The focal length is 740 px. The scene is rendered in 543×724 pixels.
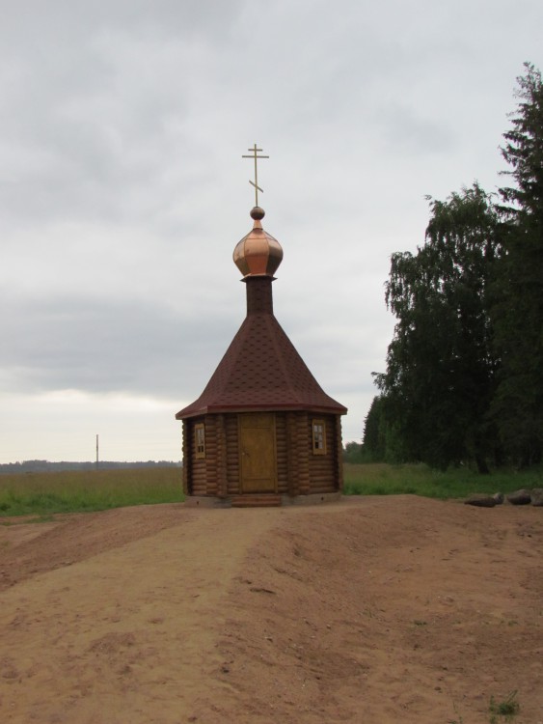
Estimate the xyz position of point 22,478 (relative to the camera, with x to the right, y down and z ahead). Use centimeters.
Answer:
(-1301, 608, 3850)

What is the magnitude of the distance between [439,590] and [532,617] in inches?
58.4

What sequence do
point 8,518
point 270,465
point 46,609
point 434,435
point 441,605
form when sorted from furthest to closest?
point 434,435
point 8,518
point 270,465
point 441,605
point 46,609

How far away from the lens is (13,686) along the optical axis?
5816 millimetres

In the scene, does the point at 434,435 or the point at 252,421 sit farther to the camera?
the point at 434,435

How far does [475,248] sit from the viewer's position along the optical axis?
105 feet

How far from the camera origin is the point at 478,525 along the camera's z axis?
15.3 m

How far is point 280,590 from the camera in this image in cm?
866

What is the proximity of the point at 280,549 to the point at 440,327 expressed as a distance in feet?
71.7

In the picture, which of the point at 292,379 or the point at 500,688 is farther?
the point at 292,379

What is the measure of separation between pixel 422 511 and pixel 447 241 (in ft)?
63.7

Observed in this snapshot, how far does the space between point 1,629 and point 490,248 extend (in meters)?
28.4

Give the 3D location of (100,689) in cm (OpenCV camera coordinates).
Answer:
(-132, 254, 571)

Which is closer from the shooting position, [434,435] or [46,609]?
[46,609]

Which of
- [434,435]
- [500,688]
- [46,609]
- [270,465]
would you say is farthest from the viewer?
[434,435]

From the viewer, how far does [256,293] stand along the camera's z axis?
19.1 m

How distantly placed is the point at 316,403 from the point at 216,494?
10.3 feet

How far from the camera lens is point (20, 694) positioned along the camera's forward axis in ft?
18.7

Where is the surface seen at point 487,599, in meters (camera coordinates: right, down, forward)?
(2.82, 3.10, 9.59)

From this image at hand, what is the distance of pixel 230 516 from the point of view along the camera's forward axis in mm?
13805

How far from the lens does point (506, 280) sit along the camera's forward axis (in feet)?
77.9

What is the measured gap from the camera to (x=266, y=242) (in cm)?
1886

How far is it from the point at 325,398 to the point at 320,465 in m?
1.78
